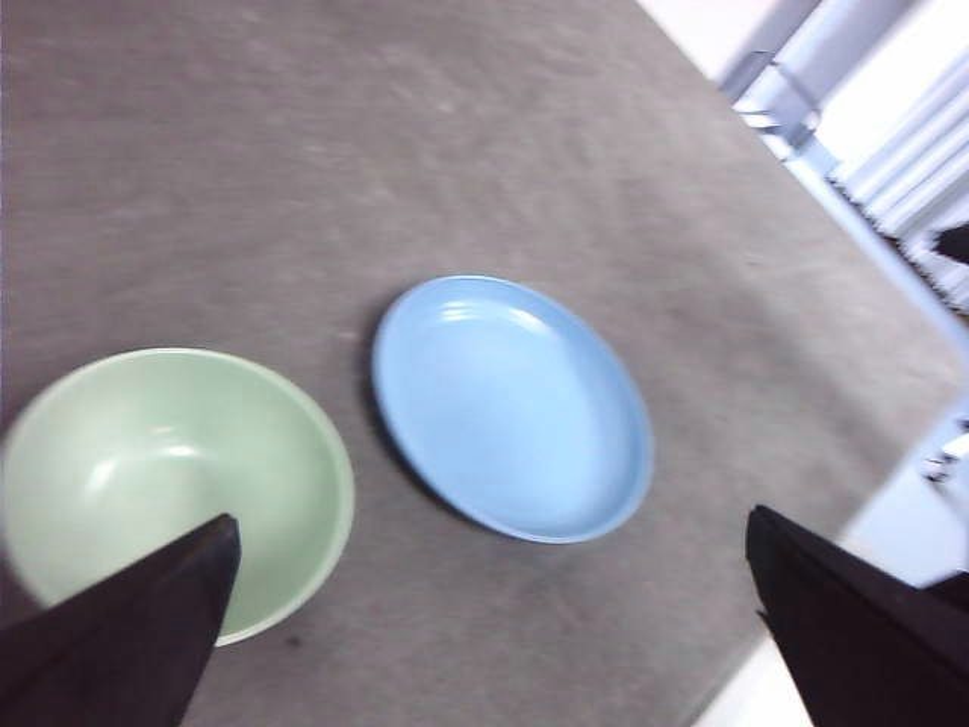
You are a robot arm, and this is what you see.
**Should the robot move its gripper left or right to get away from the green bowl located at (x=149, y=443)?**
right

**In the wrist camera image, does the blue plate located at (x=509, y=405) need to be moved right or left to be at the green bowl located at (x=149, y=443)?**
left

**Does pushing the gripper 0.4 meters ahead make its fingertips overshoot the green bowl located at (x=149, y=443)?**
yes

